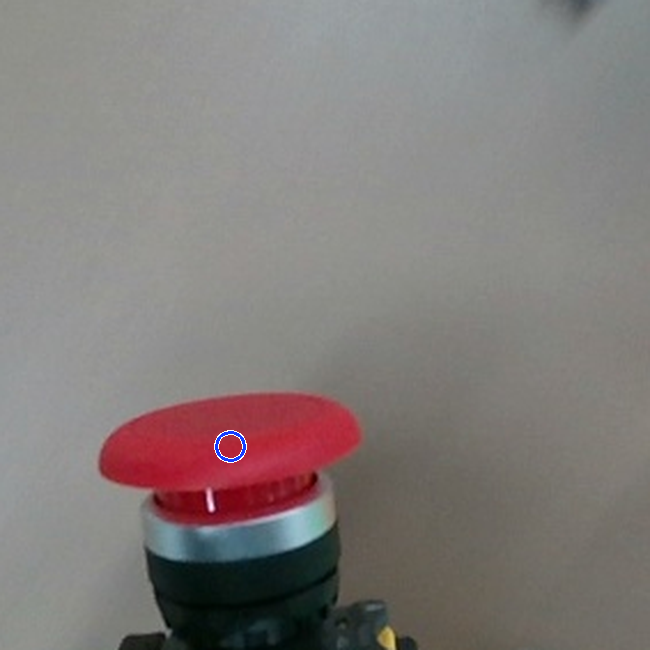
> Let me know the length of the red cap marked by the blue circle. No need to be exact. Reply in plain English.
Roughly 0.04 m.
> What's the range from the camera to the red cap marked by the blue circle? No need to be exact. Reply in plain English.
Close to 0.13 m.
